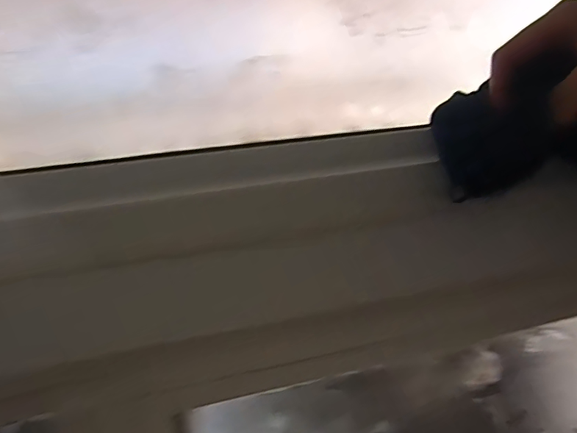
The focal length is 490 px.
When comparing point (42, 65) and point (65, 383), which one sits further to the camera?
point (42, 65)

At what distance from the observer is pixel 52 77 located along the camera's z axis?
1.071 ft

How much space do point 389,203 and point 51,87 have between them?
0.229 m

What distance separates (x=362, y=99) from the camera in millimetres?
349

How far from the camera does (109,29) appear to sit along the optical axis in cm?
32.8

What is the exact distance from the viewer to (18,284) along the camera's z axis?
0.271 metres

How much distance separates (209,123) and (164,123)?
0.029 meters

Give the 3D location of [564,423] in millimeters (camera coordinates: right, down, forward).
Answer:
(214, 160, 364)

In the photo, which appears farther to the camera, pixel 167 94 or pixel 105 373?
pixel 167 94

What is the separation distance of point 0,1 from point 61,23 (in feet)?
0.120

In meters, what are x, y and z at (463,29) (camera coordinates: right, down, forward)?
(0.135, -0.144, 0.364)

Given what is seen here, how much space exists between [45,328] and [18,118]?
0.136 meters

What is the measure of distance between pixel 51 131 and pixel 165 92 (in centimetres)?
7.4

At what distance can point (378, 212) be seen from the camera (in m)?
0.324

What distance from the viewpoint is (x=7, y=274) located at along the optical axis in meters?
0.269

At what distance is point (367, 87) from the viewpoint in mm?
350

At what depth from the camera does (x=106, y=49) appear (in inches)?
12.90

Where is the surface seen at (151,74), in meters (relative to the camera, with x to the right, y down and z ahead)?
(-0.088, -0.093, 0.331)

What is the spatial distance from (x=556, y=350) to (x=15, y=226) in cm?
36.4

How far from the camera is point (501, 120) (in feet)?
0.987
